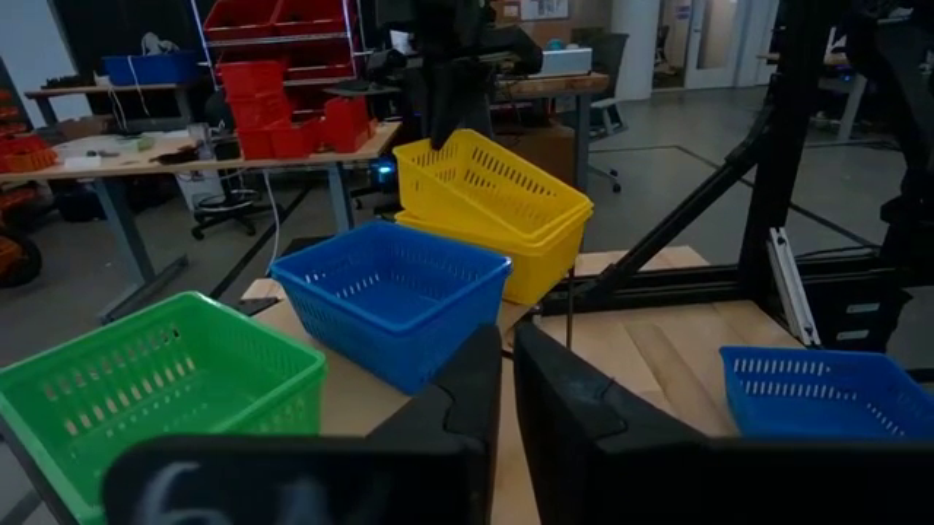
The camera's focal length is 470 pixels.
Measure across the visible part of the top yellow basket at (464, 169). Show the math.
True span ≈ 16.9 cm
Edge pixels: (398, 162), (584, 209)
Span in the image = √((584 − 398)² + (209 − 162)²) = 192 px
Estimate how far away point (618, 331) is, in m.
0.610
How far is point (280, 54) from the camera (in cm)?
358.2
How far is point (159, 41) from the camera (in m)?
3.734
